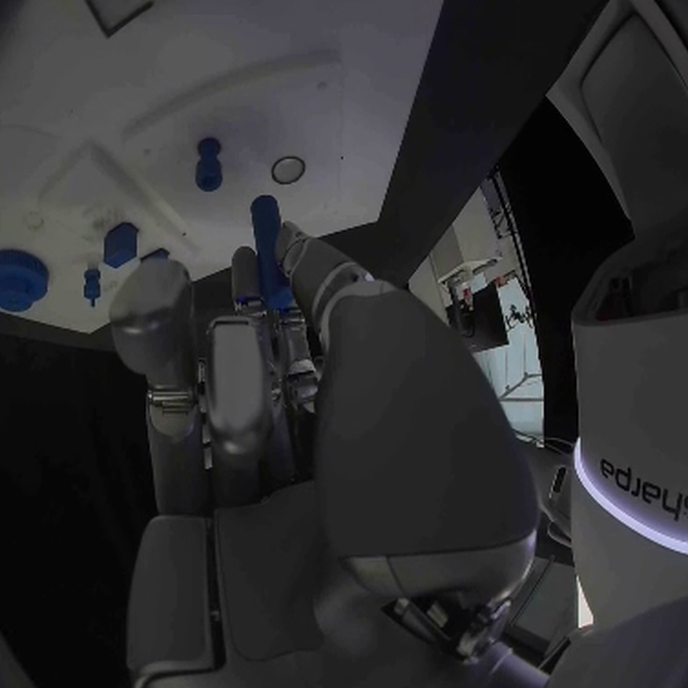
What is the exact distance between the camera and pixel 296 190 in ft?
0.525

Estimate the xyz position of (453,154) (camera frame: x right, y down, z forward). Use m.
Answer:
(0.096, -0.131, 0.175)

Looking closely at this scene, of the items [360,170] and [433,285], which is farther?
[433,285]

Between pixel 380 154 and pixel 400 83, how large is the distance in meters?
0.053

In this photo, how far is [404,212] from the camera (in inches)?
9.91

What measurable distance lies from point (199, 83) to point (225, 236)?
0.115 m

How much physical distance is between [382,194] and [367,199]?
14 mm

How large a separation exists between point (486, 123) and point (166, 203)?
9.28 inches

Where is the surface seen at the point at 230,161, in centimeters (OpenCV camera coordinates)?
(-6.4, -8.2, 11.4)

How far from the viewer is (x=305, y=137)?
120 mm

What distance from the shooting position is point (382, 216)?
0.246 metres

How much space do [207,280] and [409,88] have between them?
9.46 inches

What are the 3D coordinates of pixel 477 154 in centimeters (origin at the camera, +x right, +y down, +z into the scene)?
(12.3, -13.8, 17.9)

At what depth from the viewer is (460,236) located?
141.2 centimetres

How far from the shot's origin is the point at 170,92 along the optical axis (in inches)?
2.64

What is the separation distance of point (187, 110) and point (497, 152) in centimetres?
24.9

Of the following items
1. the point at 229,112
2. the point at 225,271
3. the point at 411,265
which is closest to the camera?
the point at 229,112

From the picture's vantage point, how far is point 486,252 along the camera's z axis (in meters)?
1.509

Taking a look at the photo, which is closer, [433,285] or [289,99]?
[289,99]

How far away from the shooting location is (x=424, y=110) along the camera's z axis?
0.126m

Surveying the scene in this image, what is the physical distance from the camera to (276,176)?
13.8 centimetres

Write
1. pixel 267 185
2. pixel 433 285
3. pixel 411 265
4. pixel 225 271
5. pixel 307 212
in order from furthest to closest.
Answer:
1. pixel 433 285
2. pixel 411 265
3. pixel 225 271
4. pixel 307 212
5. pixel 267 185
